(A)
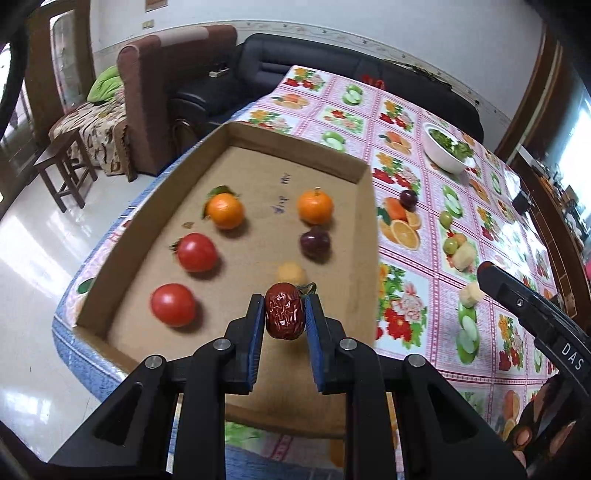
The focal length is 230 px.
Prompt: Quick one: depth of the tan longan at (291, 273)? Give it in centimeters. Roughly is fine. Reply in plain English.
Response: 17 cm.

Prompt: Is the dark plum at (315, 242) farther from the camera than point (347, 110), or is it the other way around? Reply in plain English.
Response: That would be point (347, 110).

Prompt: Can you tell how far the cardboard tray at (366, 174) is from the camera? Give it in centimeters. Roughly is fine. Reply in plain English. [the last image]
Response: Looks like 28 cm.

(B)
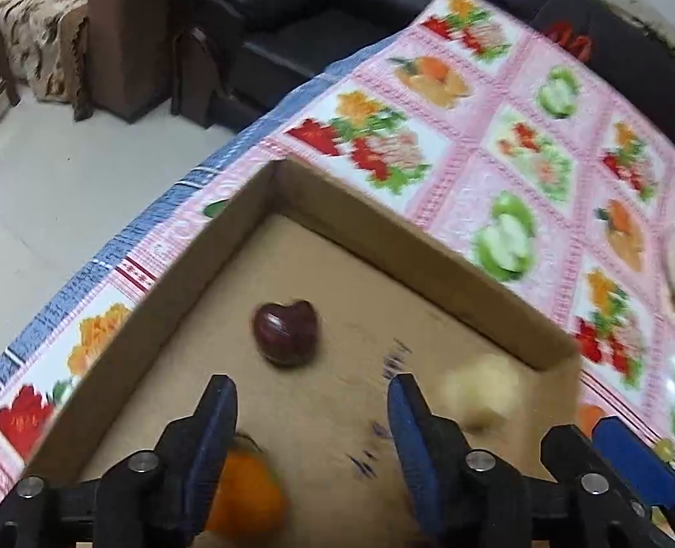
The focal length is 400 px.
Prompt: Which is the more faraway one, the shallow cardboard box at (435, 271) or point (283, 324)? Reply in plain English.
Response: The shallow cardboard box at (435, 271), I'd say.

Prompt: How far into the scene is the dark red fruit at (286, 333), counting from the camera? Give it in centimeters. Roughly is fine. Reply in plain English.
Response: Around 16 cm.

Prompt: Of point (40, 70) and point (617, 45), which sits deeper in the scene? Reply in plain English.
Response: Point (40, 70) sits farther back.

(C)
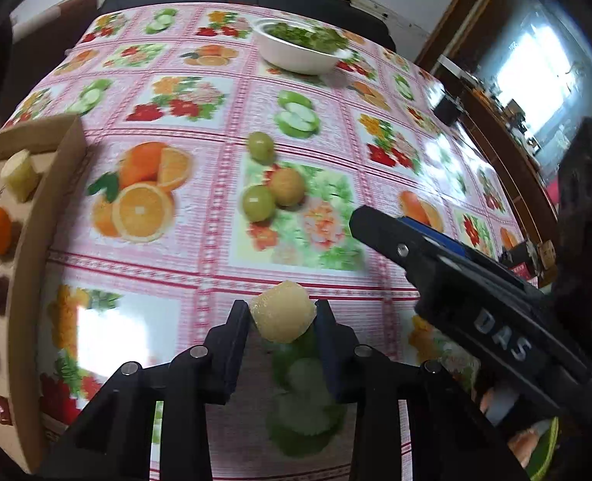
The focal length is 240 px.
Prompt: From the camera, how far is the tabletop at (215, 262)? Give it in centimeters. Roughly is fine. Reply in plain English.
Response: It's about 13 cm away.

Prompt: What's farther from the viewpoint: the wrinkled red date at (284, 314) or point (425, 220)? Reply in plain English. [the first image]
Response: That's point (425, 220).

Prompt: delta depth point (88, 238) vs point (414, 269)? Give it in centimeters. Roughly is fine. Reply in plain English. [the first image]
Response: Approximately 77 cm.

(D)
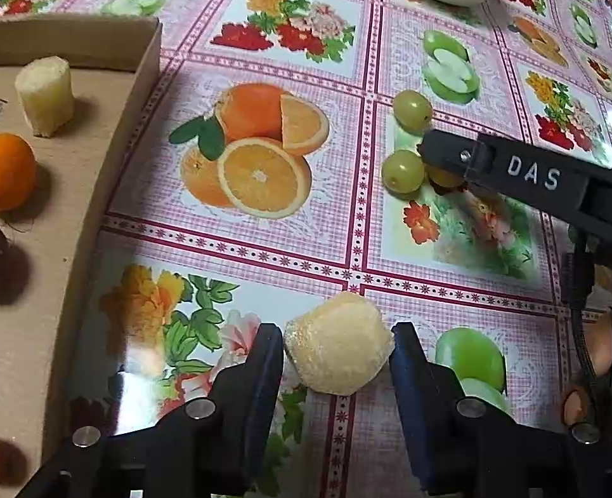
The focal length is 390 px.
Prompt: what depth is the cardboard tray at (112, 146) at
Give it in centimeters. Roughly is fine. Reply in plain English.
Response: 14 cm.

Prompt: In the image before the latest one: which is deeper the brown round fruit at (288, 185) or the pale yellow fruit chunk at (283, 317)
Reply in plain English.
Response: The brown round fruit, it's more distant.

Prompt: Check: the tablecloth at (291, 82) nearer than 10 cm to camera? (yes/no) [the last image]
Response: No

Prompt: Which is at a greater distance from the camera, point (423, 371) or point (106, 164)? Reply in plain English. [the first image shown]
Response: Point (106, 164) is further away.

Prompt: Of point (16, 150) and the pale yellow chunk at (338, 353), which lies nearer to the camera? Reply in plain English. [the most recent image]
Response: That would be the pale yellow chunk at (338, 353).

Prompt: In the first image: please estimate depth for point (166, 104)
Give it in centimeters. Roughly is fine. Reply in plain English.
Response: The camera is 103 cm from point (166, 104).

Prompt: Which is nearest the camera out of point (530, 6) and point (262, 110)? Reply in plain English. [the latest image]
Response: It looks like point (262, 110) is nearer.

